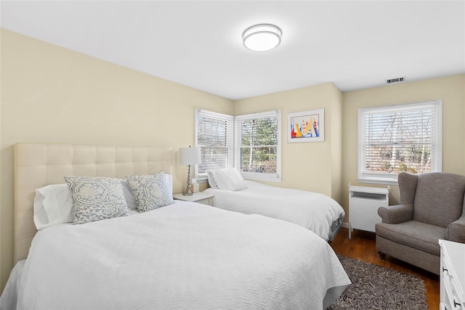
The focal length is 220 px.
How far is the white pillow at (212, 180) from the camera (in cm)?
375.6
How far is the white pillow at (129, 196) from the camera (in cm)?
243.6
